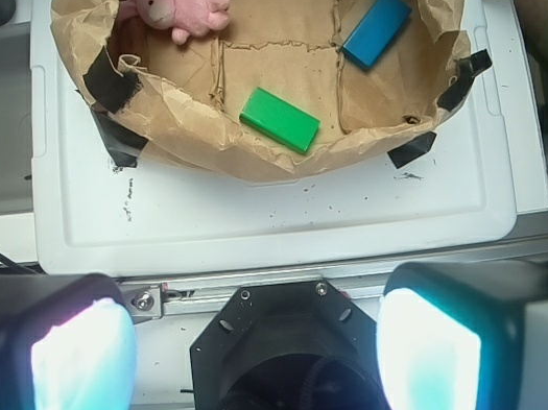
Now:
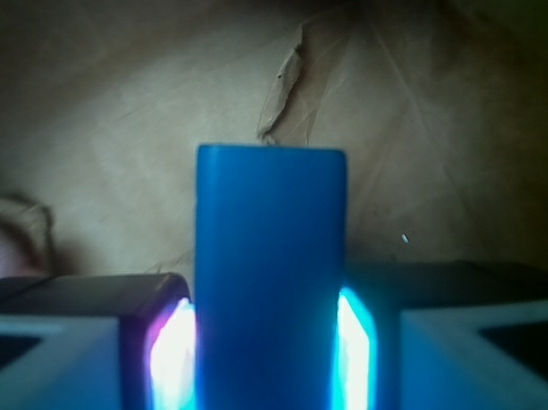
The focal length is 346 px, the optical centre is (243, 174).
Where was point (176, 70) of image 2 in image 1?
out of view
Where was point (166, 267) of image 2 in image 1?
[271, 43]
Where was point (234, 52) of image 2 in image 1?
out of view
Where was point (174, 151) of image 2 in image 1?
[292, 0]
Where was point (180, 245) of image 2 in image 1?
[280, 37]
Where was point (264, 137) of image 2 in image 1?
[331, 6]
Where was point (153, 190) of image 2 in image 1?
[277, 11]
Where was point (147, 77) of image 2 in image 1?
out of view
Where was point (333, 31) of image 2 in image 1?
out of view
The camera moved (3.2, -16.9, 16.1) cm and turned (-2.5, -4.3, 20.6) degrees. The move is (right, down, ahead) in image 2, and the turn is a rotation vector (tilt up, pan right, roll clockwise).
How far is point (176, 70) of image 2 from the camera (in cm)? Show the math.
Same point in image 1: out of view, so can't triangulate
Estimated depth ≈ 13.0 cm
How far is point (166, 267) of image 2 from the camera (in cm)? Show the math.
Same point in image 1: (271, 43)
Lens distortion: small
Corrected for the turn = (271, 43) rotated by (2.5, 4.3, -20.6) degrees = (246, 19)
Shift in y = 19 − 267 = -248 px
Pixels from centre = 19 − 174 = -155 px
Depth = (focal length × move down − pixels from centre × move ahead) / shift = (346 × (-16.9) − (-155) × 16.1) / (-248) = (-5847.4 − (-2495.5)) / (-248) = -3351.9 / (-248) = 13.5 cm
